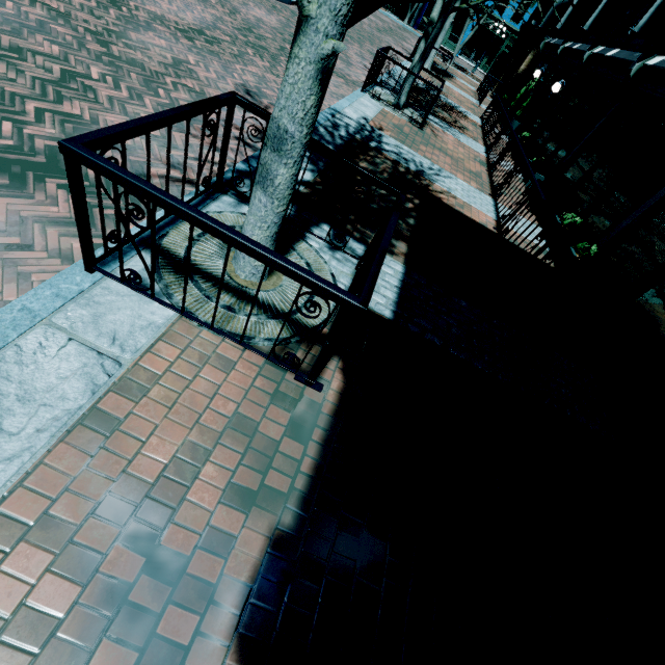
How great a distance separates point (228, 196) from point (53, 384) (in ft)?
9.14

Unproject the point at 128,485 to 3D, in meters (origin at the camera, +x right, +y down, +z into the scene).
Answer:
(-1.20, 0.90, 1.95)

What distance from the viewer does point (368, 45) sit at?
16.4m

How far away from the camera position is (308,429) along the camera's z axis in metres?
2.61

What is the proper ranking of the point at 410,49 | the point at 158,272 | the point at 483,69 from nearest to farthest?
the point at 158,272 → the point at 410,49 → the point at 483,69

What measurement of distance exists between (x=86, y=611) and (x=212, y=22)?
11.7 meters

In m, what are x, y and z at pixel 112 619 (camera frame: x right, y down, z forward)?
(-1.07, 1.40, 1.62)

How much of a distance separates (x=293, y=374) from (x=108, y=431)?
1345 mm

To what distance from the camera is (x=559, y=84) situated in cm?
1288

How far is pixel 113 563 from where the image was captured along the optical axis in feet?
5.66

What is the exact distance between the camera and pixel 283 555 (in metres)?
2.04

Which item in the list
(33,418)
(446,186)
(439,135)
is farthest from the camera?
(439,135)

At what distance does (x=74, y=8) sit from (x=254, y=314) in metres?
7.20

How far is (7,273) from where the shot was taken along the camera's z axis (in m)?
2.54

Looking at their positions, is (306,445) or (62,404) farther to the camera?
(306,445)

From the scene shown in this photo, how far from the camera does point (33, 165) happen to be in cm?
329

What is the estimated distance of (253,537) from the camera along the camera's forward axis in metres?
2.03

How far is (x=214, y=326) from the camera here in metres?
2.80

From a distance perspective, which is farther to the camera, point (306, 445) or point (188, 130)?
point (188, 130)

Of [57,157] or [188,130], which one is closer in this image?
[188,130]

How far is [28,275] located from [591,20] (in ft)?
59.1

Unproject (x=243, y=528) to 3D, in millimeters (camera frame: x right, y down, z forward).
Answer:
(-546, 1203, 2043)

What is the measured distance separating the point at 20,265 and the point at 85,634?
2.57 m
